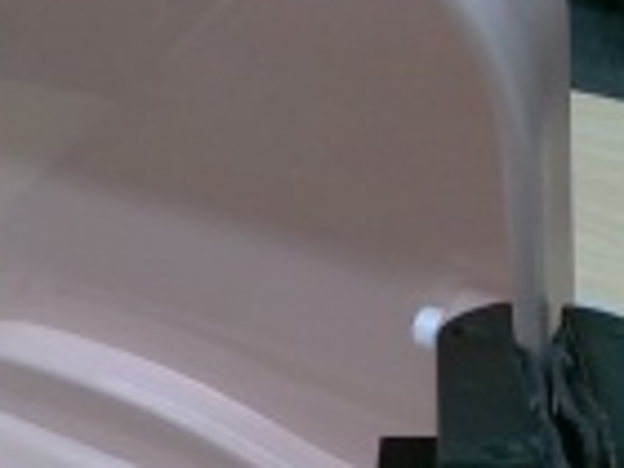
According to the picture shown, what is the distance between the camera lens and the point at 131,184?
0.183 meters

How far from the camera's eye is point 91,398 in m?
0.220

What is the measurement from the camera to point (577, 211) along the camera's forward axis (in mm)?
475

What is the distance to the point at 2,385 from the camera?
0.776 ft

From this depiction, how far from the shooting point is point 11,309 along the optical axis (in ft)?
0.760

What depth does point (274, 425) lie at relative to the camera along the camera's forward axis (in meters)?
0.200
